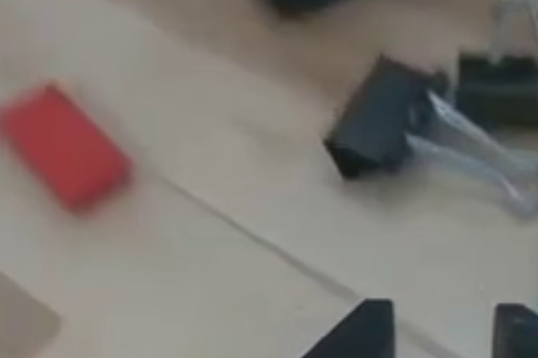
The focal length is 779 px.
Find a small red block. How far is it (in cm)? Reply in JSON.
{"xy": [63, 144], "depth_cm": 20.8}
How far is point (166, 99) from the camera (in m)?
0.22
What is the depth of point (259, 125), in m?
0.21
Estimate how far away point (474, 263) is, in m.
0.18
